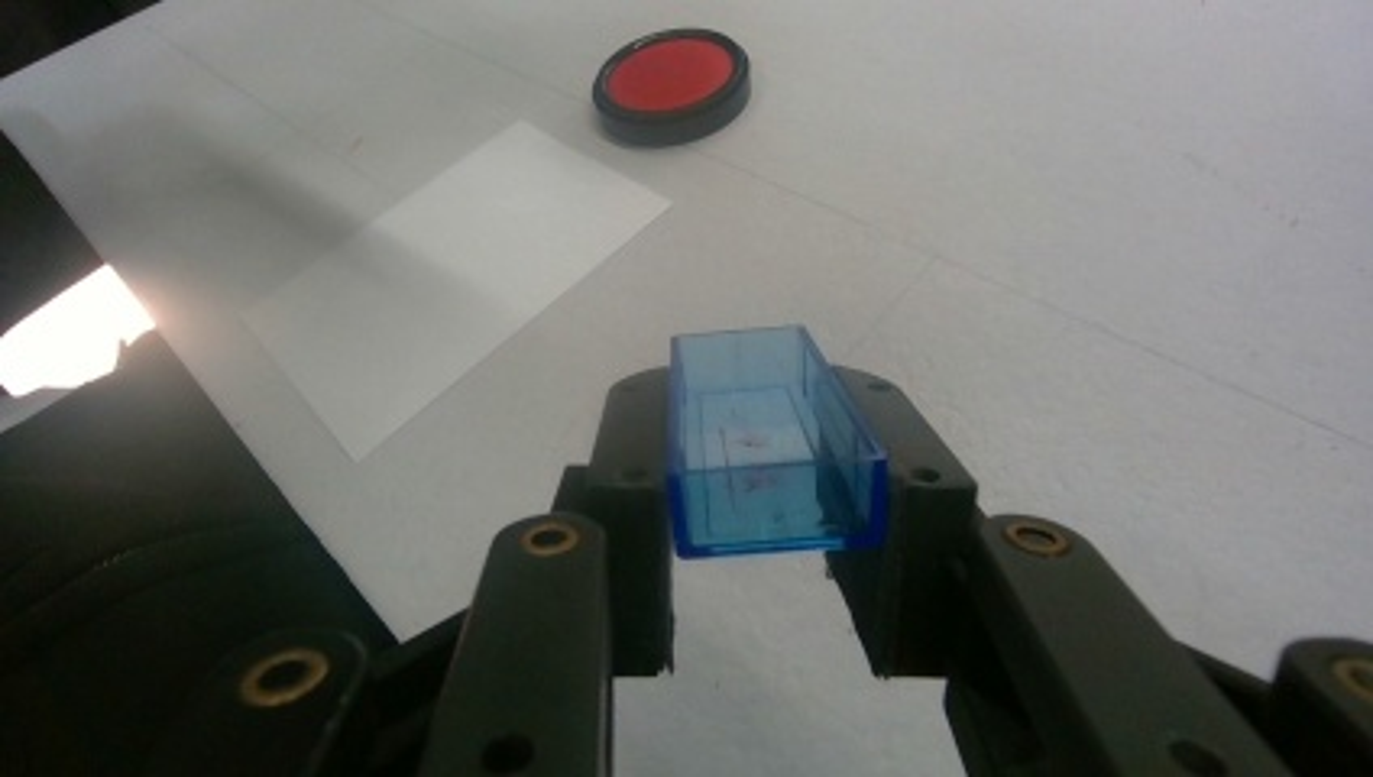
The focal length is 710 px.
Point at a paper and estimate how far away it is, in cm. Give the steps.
Position in the image: (396, 312)
Endpoints: (298, 390), (587, 159)
Apparent span = √((587 - 298)² + (390 - 159)²) = 370 px
True span ≈ 14.6 cm
Depth = focal length · true span / apparent span = 710 · 14.6 / 370 = 28.0 cm
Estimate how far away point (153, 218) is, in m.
0.334
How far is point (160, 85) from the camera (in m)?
0.409
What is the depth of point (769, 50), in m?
0.323
